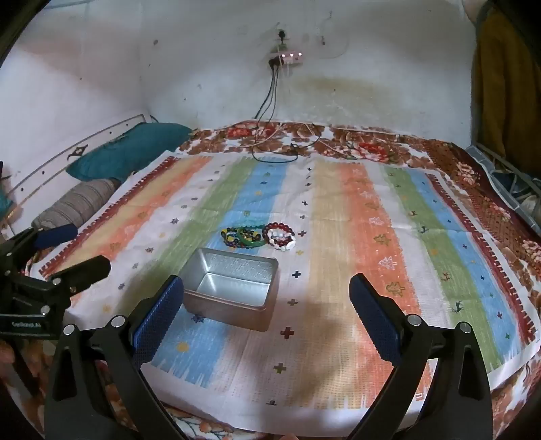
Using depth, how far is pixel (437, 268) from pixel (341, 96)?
91.4 cm.
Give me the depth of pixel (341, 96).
87.5 cm.
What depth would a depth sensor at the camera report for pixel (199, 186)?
65.9 cm.
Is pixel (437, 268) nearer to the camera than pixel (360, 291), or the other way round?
Pixel (360, 291).
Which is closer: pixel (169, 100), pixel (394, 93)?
Pixel (394, 93).
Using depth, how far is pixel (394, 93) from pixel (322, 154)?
56.7 cm.
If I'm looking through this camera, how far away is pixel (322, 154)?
83.0 cm.
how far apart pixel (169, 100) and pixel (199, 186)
86.4 cm.
